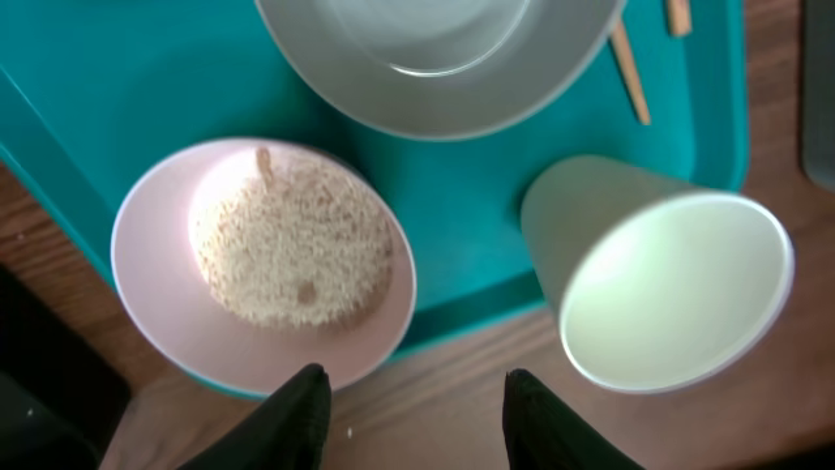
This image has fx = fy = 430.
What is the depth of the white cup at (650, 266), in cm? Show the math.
True size ≈ 7.6 cm
Edges: (617, 389), (675, 180)
Size in pixels = sqrt((675 - 617)^2 + (389 - 180)^2) = 217 px
Depth = focal length * true size / size in pixels = 430 * 7.6 / 217 = 15.1 cm
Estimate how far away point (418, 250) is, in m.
0.22
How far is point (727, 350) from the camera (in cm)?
15.1
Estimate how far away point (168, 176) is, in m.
0.15
